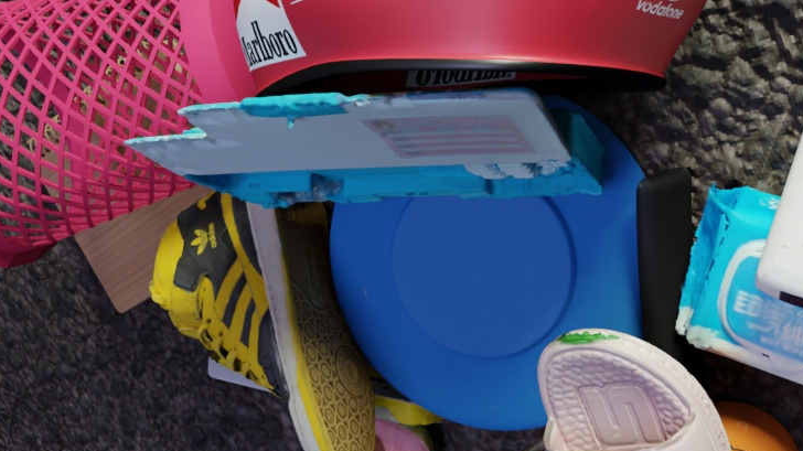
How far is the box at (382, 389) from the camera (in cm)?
75.1
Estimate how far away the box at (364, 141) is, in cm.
53.3
